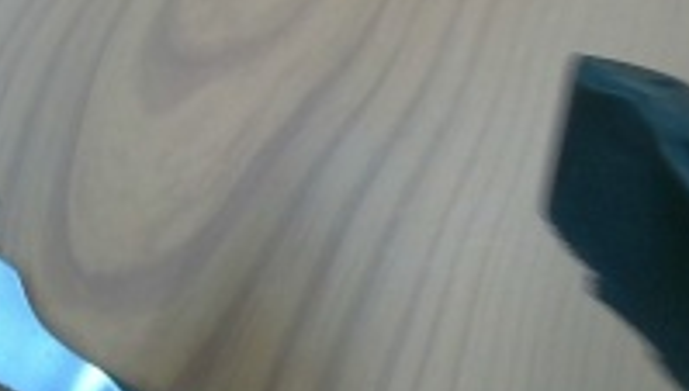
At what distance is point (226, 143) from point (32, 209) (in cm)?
4.5

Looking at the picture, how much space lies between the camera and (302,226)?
0.17 metres

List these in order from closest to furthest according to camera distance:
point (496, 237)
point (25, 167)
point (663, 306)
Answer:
point (663, 306)
point (25, 167)
point (496, 237)

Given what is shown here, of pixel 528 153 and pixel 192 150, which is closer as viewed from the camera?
pixel 192 150

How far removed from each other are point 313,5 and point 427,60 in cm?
3.1

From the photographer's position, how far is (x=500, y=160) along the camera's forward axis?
0.605 feet

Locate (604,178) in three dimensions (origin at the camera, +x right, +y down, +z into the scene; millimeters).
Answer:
(30, -2, 96)

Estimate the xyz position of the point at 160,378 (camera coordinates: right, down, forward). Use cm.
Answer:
(-3.7, 3.7, 15.0)

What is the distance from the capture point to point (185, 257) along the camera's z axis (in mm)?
158

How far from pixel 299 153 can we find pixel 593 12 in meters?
0.09

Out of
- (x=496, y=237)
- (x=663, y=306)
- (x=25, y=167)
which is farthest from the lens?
(x=496, y=237)

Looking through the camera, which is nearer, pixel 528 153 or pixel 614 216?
pixel 614 216

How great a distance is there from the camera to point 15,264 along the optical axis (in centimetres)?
14.7

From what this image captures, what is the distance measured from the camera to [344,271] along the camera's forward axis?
0.17 metres

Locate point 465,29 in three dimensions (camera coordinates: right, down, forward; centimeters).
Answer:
(2.9, -4.2, 19.2)

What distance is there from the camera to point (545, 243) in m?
0.18

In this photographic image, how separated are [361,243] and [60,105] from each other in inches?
2.89

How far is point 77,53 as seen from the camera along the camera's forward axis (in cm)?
16.3

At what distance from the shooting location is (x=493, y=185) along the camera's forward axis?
18.2cm

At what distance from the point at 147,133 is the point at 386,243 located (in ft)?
0.19

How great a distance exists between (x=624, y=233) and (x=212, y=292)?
0.289ft

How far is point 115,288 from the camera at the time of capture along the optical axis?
15.2 centimetres

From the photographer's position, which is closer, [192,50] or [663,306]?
[663,306]
